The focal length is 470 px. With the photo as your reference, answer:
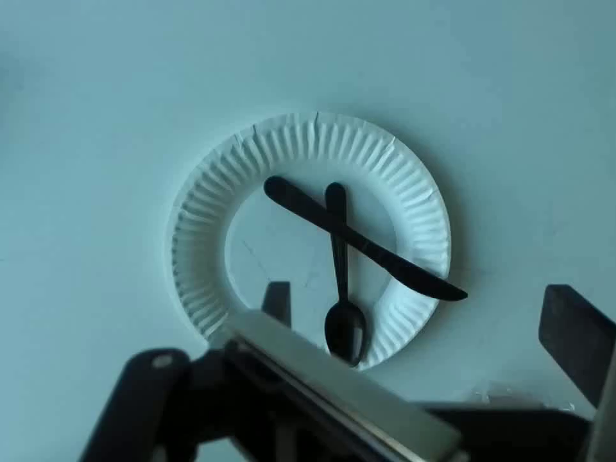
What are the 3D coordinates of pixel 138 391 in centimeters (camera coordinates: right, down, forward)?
(-3.3, 3.2, 9.4)

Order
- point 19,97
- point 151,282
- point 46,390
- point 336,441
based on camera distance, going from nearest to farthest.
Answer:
1. point 336,441
2. point 19,97
3. point 151,282
4. point 46,390

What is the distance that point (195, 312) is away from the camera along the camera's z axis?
1.244 ft

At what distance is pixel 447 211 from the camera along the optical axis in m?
0.383

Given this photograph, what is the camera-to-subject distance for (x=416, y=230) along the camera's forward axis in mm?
375

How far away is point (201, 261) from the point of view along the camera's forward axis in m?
0.371

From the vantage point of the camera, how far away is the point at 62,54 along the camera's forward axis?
0.327 m

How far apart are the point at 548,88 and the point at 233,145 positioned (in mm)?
244

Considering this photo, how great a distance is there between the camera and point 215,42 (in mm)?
331

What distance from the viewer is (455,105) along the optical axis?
1.166 feet

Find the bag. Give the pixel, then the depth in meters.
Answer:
(504, 393), 0.444 meters

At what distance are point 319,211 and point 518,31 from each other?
198 millimetres

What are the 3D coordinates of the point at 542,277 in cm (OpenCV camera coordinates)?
(20.8, 4.1, 40.9)

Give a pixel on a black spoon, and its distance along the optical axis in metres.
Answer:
(345, 329), 0.395 metres

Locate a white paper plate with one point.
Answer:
(199, 238)

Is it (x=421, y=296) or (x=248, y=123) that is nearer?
(x=248, y=123)

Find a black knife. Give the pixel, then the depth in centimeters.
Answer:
(391, 260), 37.0 centimeters

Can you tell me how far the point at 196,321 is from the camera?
37.9cm

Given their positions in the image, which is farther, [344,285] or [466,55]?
[344,285]

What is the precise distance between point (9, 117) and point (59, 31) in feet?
0.231

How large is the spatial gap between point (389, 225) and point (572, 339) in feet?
0.800
